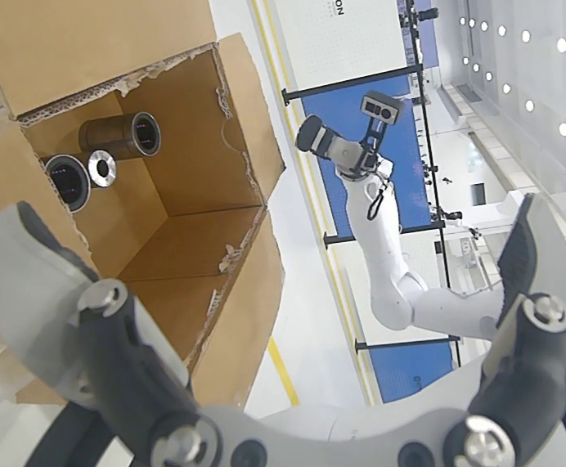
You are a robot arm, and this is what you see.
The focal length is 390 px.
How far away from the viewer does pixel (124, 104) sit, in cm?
It's roughly 51.5 centimeters from the lens.
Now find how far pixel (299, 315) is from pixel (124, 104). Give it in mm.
2739 millimeters or so.
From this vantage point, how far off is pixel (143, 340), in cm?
Pixel (143, 340) sits about 9.0 centimeters away.
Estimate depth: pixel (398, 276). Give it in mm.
Maybe 810 millimeters.
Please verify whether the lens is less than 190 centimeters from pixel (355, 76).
No
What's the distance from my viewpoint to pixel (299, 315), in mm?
Pixel (299, 315) sits about 3115 millimeters away.
